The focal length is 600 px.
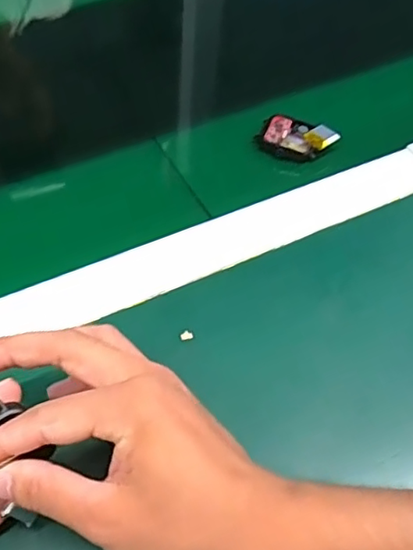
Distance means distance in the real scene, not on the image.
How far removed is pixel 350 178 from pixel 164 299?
0.594 feet

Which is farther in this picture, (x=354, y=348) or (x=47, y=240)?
(x=47, y=240)

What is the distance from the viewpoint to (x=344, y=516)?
0.798ft

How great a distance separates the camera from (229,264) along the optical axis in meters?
0.393

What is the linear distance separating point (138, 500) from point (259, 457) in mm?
114

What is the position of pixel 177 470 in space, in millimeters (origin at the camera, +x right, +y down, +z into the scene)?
(-12, 78, 235)

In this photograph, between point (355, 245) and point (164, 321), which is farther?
point (355, 245)

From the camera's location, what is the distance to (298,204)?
0.430 metres

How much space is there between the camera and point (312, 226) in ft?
1.389

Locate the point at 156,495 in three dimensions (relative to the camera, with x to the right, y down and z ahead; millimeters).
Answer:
(-20, 87, 230)

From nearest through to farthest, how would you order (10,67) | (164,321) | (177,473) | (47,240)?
(177,473)
(164,321)
(47,240)
(10,67)

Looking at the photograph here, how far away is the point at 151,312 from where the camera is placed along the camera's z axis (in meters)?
0.368

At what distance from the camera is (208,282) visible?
1.254 feet

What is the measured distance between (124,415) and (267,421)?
128mm

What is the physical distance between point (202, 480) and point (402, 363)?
184 millimetres

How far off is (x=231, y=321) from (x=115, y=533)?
0.557ft

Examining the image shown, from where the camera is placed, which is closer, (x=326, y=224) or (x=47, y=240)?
(x=326, y=224)

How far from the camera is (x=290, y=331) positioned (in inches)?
14.83

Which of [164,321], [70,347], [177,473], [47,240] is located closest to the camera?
[177,473]

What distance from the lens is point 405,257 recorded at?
42.0 cm

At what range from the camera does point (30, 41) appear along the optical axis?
44.63 inches

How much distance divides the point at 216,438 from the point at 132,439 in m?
0.039

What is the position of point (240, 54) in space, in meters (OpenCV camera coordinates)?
(0.044, -0.294, 0.814)
